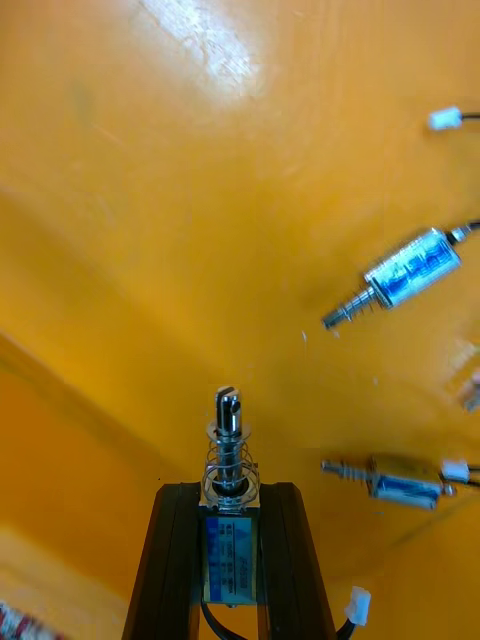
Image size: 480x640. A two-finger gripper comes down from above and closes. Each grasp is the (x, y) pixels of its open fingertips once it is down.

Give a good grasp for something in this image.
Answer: [[350, 240], [401, 316]]

